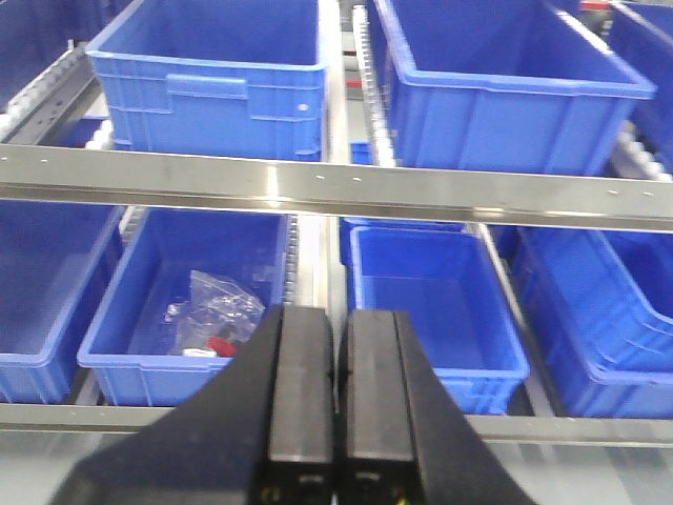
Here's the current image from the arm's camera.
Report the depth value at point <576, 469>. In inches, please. Approx. 52.5 in
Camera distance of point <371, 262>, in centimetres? Approx. 135.7 cm
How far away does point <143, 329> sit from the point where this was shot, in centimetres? Approx. 116.1 cm
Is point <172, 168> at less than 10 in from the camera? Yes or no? No
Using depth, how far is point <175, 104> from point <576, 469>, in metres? Approx. 1.316 m
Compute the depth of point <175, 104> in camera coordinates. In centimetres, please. Approx. 69.9 cm
